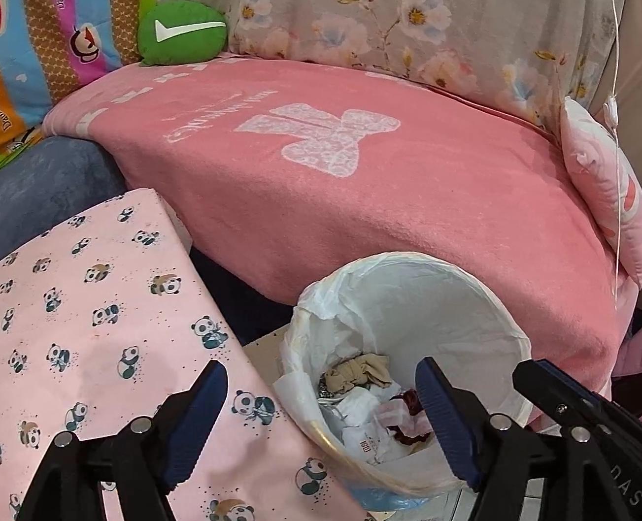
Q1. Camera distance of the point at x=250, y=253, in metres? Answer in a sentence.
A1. The point at x=250, y=253 has a depth from the camera of 0.465 m.

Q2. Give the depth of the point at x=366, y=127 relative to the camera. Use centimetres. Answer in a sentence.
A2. The point at x=366, y=127 lies at roughly 48.9 cm from the camera.

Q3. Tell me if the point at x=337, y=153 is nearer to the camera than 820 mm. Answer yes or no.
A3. Yes.

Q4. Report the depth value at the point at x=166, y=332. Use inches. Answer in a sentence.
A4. The camera sees the point at x=166, y=332 at a depth of 9.8 in.

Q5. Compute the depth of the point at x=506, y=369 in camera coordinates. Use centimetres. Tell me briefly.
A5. The point at x=506, y=369 is at a depth of 26.9 cm.

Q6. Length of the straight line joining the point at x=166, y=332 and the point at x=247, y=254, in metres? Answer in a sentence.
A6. The actual distance between the point at x=166, y=332 and the point at x=247, y=254 is close to 0.235 m.

